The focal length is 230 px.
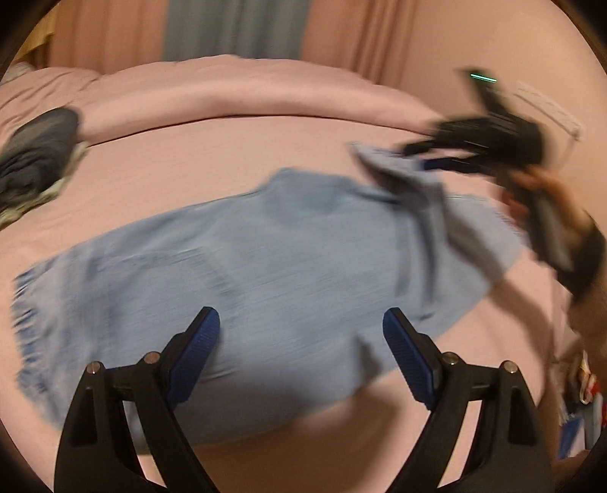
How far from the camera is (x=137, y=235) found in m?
0.17

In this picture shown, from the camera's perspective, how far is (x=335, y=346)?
14.7 cm

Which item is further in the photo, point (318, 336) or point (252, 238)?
point (252, 238)

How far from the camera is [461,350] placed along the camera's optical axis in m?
0.16

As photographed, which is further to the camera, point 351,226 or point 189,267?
point 351,226

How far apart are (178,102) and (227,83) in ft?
0.37

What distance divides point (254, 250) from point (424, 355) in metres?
0.15

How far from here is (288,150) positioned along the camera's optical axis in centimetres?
34.6

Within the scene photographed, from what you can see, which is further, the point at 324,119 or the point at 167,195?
the point at 324,119

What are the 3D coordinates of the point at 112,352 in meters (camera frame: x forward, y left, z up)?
(0.105, 0.126, -0.066)

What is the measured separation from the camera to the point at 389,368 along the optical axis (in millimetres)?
143

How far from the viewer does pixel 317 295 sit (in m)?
0.17

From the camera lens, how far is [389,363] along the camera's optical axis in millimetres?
145

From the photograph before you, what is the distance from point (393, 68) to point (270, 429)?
6.350ft

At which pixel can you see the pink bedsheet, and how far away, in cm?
(235, 152), 31.3 cm

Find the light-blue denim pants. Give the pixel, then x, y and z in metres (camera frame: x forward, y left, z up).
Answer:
(266,273), at (0.176, 0.028, -0.016)

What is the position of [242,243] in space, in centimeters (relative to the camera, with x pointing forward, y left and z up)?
(19.0, 5.0, 0.7)

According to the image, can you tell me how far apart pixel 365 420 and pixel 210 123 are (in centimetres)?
50.1

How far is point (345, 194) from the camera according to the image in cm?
26.2
